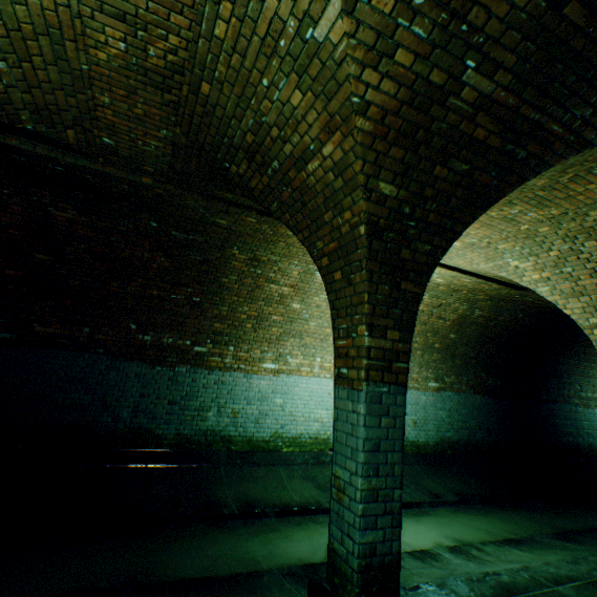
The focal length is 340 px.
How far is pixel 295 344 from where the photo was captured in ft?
26.4

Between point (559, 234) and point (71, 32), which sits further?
point (559, 234)

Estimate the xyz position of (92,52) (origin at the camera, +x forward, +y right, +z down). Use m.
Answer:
(2.76, -1.78, -2.13)

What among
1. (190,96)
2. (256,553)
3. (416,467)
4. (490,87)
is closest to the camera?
(490,87)

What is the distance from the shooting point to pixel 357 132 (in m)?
2.49

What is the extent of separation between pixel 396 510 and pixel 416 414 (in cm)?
712

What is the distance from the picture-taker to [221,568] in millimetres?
4227

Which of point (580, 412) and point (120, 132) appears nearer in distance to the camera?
point (120, 132)

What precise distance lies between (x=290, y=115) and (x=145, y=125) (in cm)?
185

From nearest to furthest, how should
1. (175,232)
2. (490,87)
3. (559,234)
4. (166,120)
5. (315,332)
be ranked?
1. (490,87)
2. (166,120)
3. (559,234)
4. (175,232)
5. (315,332)

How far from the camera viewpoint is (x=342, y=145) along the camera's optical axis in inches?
104

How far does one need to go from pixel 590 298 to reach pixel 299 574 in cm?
576

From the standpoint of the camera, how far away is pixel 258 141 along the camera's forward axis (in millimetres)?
3269

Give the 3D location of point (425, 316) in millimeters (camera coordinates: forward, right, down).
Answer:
(9179, 3400, 461)

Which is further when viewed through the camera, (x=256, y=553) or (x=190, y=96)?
(x=256, y=553)

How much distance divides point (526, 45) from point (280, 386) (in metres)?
6.97

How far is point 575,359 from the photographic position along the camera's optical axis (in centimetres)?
1231

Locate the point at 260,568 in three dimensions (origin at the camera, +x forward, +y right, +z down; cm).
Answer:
(433, -48, 336)

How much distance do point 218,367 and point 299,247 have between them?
123 inches

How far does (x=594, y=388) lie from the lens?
517 inches

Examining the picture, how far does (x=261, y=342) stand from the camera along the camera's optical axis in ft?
25.3

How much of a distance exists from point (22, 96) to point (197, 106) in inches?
65.4

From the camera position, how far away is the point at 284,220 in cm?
384
